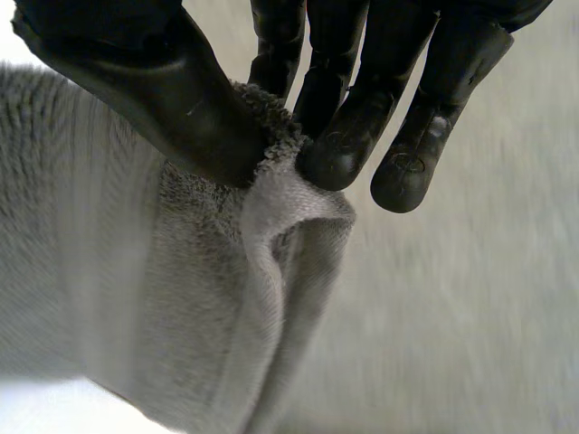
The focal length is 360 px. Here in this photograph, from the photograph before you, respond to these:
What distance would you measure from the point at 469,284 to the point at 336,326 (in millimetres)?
272

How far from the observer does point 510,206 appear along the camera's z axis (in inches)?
23.70

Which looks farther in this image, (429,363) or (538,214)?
(429,363)

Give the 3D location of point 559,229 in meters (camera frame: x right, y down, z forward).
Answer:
(0.464, 0.026, 0.599)

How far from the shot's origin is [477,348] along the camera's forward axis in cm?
71.2

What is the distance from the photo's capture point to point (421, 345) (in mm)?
729

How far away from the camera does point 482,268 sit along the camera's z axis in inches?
25.63

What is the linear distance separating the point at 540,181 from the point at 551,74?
6.48 inches

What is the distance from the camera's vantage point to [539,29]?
0.503m

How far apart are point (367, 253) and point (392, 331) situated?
7.27 inches

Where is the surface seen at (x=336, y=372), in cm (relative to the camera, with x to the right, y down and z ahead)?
(11.0, 34.9, 78.3)

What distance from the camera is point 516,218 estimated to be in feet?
1.995

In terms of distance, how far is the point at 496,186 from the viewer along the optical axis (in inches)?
23.43

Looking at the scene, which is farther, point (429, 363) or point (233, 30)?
point (429, 363)

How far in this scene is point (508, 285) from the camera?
654mm

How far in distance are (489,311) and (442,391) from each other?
0.714 ft

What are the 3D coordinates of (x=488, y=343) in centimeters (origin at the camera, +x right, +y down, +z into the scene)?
(40.4, 25.8, 70.4)

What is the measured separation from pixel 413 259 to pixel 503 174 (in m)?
0.210

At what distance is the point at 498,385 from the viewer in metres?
0.737

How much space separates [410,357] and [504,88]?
539mm
